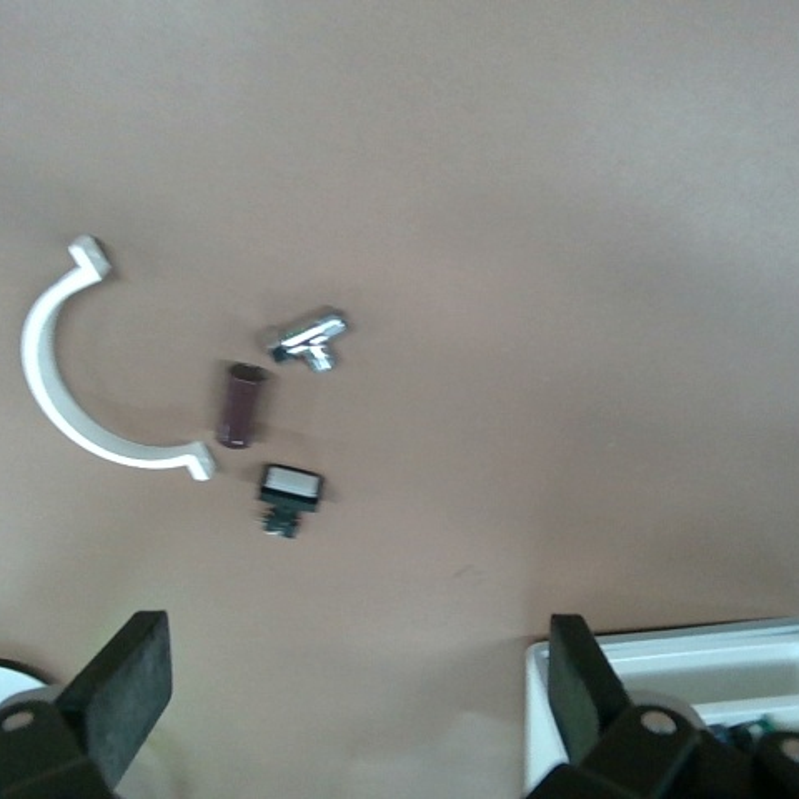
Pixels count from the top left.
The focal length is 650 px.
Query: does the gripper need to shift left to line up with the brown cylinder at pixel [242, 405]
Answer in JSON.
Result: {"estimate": true}
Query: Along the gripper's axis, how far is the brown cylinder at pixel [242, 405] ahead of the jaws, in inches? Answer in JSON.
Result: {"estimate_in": 12.8}
